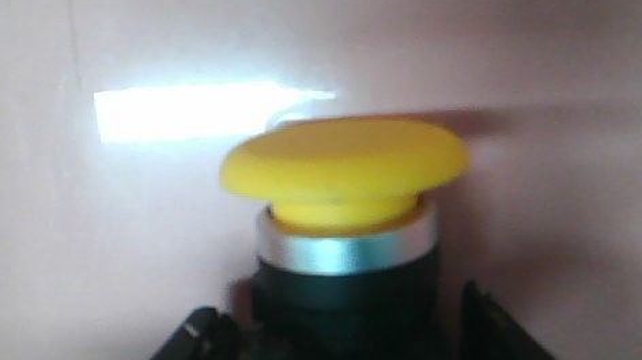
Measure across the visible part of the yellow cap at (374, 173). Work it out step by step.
Actual span: about 3.8 cm
Opposite edges: (222, 182), (465, 168)
Span in pixels = sqrt((465 - 222)^2 + (182 - 168)^2) = 243 px
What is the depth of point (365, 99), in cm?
12.5
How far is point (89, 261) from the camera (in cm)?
13.4
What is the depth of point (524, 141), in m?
0.124
